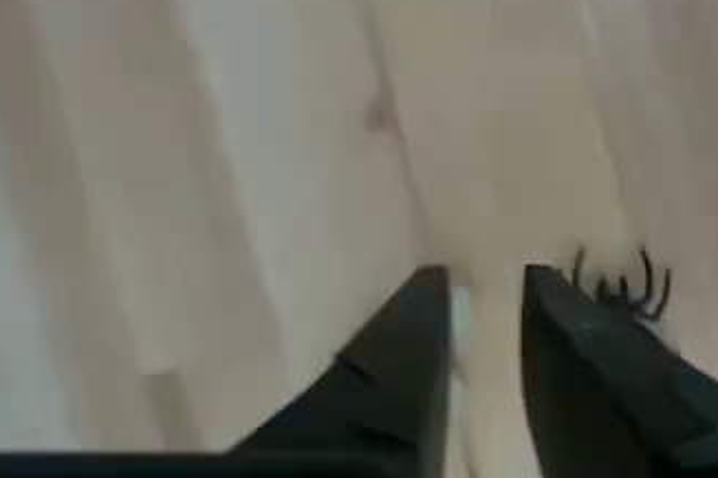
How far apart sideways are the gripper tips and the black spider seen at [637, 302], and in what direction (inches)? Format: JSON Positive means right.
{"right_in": 1.4}
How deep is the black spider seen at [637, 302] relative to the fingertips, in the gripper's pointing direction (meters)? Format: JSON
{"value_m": 0.043}
